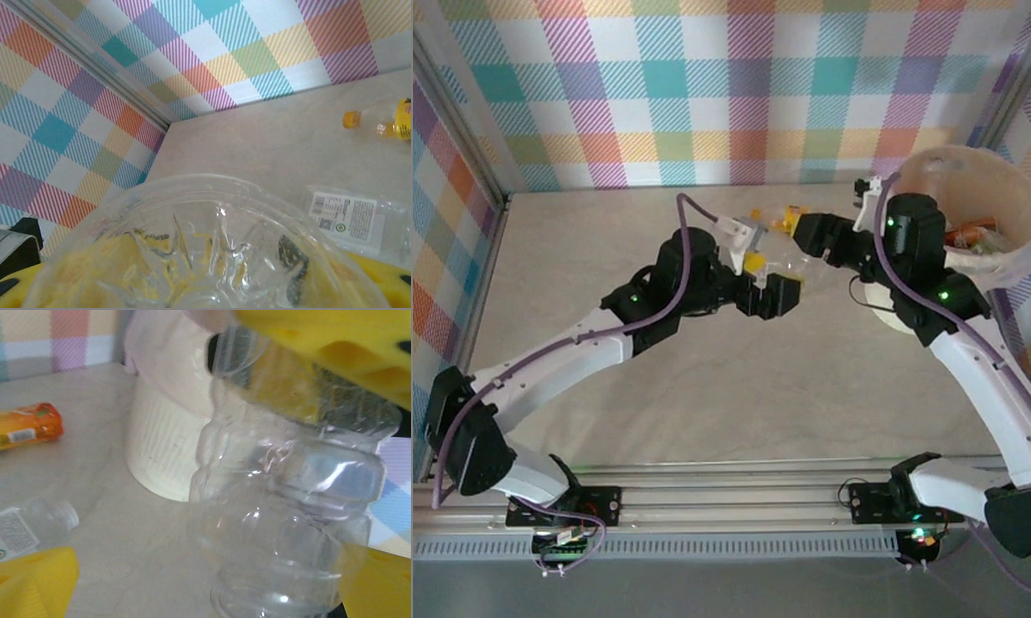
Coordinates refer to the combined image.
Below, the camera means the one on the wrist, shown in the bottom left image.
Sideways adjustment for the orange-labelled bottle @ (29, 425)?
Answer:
Left 10.6 in
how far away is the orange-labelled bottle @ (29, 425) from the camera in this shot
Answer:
~15.4 in
